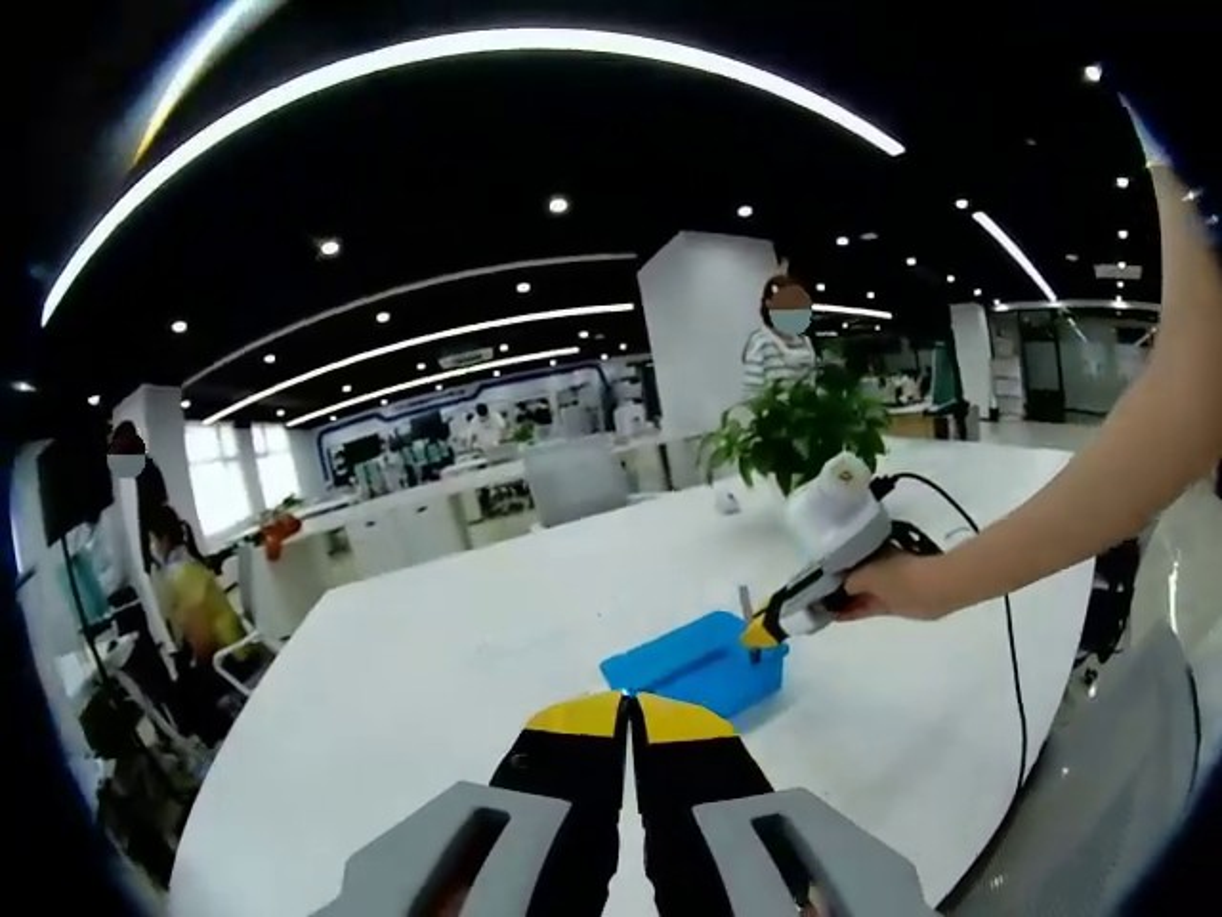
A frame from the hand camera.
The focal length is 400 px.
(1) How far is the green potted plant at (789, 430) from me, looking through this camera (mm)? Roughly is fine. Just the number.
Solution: 678
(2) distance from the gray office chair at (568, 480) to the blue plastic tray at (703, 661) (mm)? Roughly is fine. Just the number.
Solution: 1486
